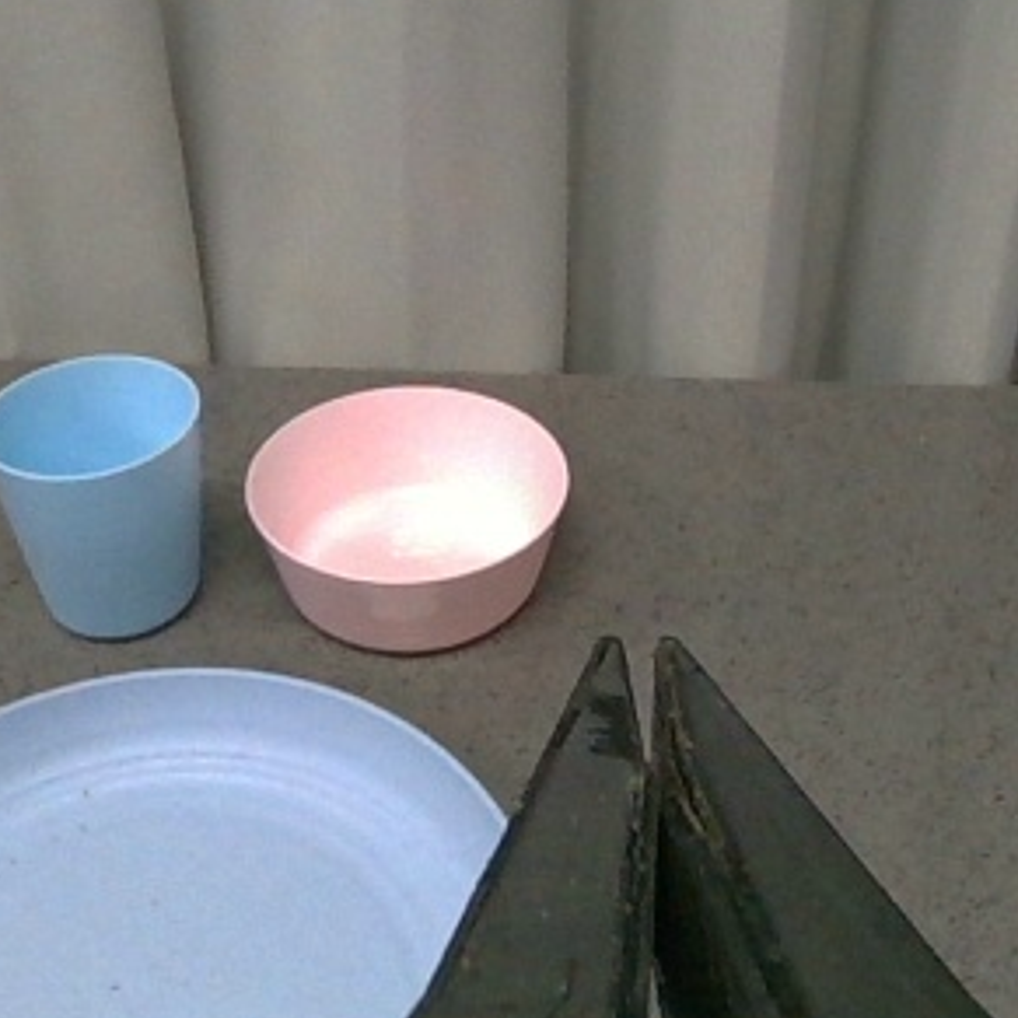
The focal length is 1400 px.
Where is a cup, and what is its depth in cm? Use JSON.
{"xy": [92, 491], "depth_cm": 46.1}
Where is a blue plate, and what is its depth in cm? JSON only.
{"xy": [64, 904], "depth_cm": 40.6}
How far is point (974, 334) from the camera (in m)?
0.653
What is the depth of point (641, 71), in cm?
61.0
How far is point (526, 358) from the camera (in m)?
0.671
